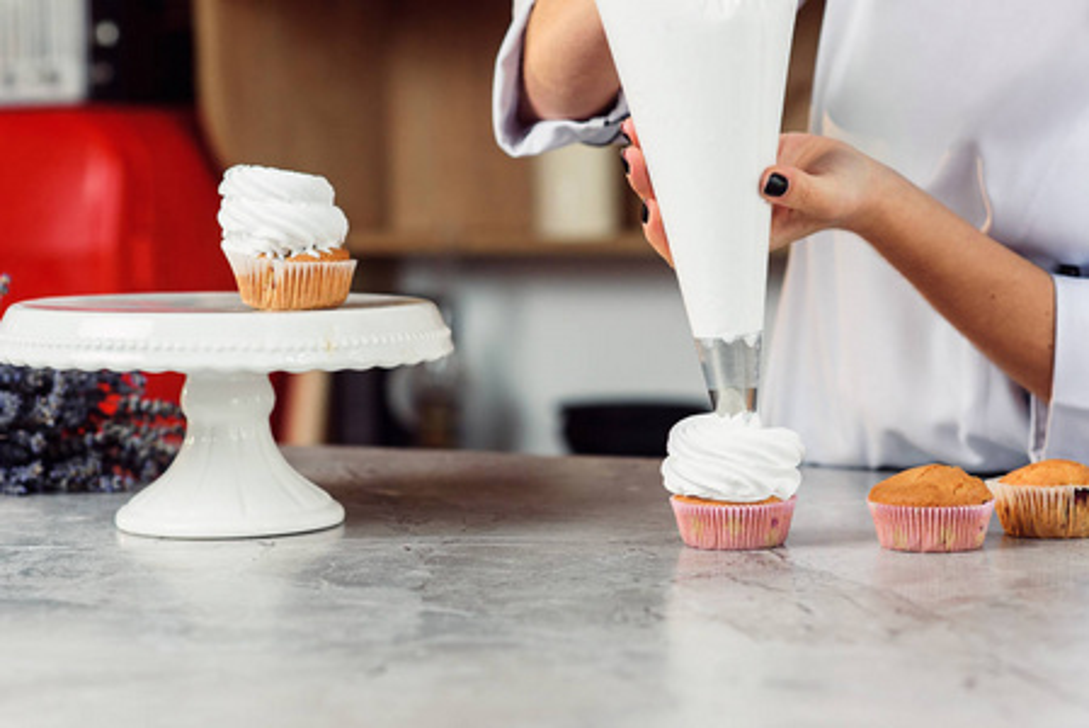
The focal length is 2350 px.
Sanity check: how long is the swirl of frosting located at (731, 459) really (meters)? Roughly is fine.
0.06 m

The paper cupcake liner located at (733, 525) length (meters)? Roughly is fine.
0.06 m

Width across the muffin located at (284, 239), please. In meters, please. Roughly is fine.
0.06 m

What's the distance to the swirl of frosting located at (731, 459) from the camera position (meters)? Roughly is fine.
1.15 m

